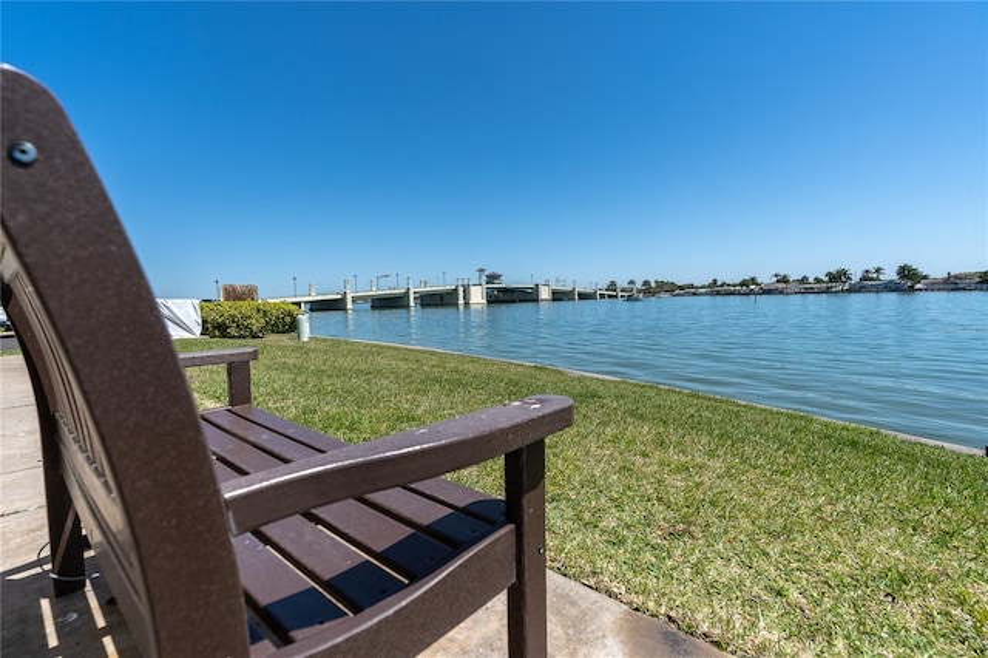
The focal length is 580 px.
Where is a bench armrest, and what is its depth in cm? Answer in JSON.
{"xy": [392, 461], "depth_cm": 81.4}
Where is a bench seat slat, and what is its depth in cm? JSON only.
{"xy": [337, 532], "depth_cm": 95.3}
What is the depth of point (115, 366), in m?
0.72
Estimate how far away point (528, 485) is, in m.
0.93
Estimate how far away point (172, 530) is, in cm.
73.7
